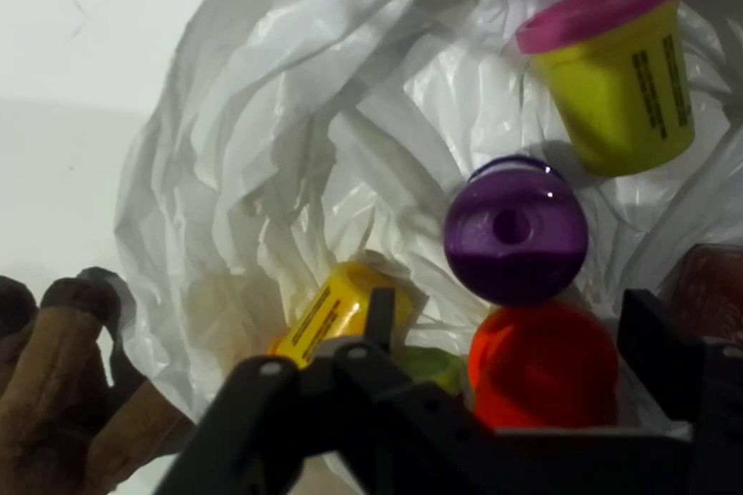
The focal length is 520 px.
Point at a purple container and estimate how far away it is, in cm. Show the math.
Location: (514, 227)
Edges: (473, 292), (560, 176)
Span in the image = √((560 - 473)² + (292 - 176)²) = 145 px
Actual span ≈ 4.7 cm
Distance from the camera = focal length · actual span / span in the image = 520 · 4.7 / 145 = 16.9 cm
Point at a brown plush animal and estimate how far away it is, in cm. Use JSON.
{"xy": [75, 432], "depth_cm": 23.8}
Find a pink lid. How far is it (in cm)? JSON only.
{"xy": [608, 3], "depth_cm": 14.5}
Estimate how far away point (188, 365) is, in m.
0.194
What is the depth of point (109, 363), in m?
0.289
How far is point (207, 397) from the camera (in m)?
0.198
